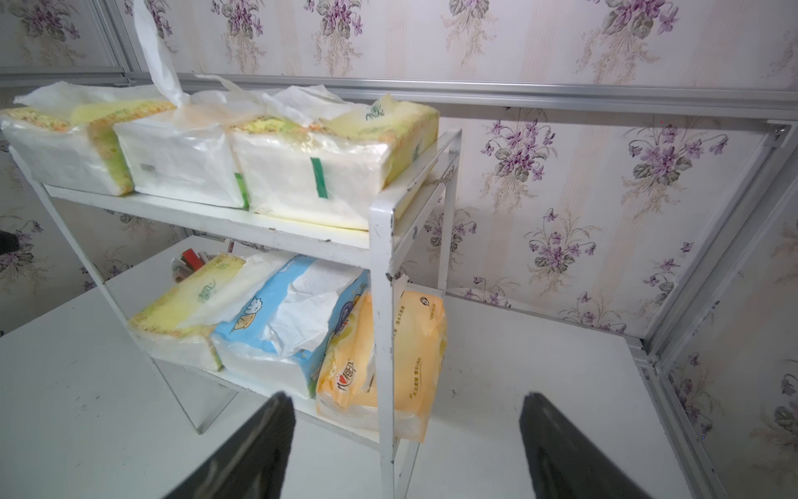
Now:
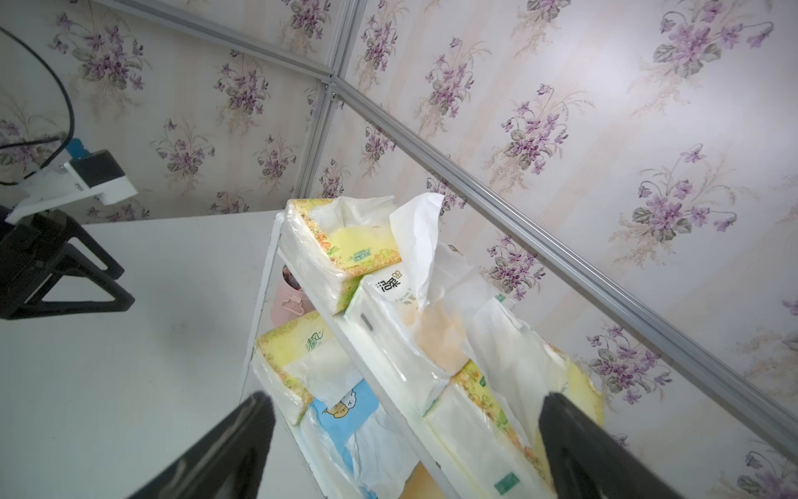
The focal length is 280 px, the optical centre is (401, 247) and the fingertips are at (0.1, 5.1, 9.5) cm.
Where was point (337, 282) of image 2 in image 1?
[86, 147]
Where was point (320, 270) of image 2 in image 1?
[58, 146]
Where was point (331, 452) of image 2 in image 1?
[248, 352]
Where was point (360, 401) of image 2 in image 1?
[266, 301]
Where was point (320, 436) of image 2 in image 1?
[233, 349]
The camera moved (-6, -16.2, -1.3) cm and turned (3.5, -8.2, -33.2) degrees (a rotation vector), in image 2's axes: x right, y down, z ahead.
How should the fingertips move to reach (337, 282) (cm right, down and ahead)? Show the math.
Match in image 1: (86, 147)
Lens distortion: small
Corrected for the turn = (86, 147) rotated by (-3.5, 8.2, 33.2) degrees = (253, 53)
Disparity in y = 53 - 282 = -229 px
Pixels from centre = 53 - 247 = -194 px
Depth = (focal length * move down - pixels from centre * move ahead) / disparity = (280 * (-16.2) - (-194) * (-1.3)) / (-229) = (-4536 - 252.2) / (-229) = -4788.2 / (-229) = 20.9 cm
Right of the camera = (x - centre x) * depth / focal length = (337 - 401) * 20.9 / 280 = -4.8 cm
Down from the camera = (y - centre y) * depth / focal length = (282 - 247) * 20.9 / 280 = 2.6 cm
From the fingertips = (right, down, depth) - fingertips = (-4.8, 2.6, 20.9) - (0.1, 5.1, 9.5) = (-4.9, -2.5, 11.4) cm
If I closed now, would that point be between the fingertips? no
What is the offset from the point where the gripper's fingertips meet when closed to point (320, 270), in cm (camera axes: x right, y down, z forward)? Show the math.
Match in image 1: (58, 146)
Lens distortion: small
Corrected for the turn = (58, 146) rotated by (-3.5, 8.2, 33.2) degrees = (236, 42)
Disparity in y = 42 - 270 = -228 px
Pixels from centre = 42 - 247 = -205 px
Depth = (focal length * move down - pixels from centre * move ahead) / disparity = (280 * (-16.2) - (-205) * (-1.3)) / (-228) = (-4536 - 266.5) / (-228) = -4802.5 / (-228) = 21.1 cm
Right of the camera = (x - centre x) * depth / focal length = (320 - 401) * 21.1 / 280 = -6.1 cm
Down from the camera = (y - centre y) * depth / focal length = (270 - 247) * 21.1 / 280 = 1.7 cm
From the fingertips = (right, down, depth) - fingertips = (-6.1, 1.7, 21.1) - (0.1, 5.1, 9.5) = (-6.2, -3.4, 11.6) cm
If I closed now, would that point be between the fingertips? no
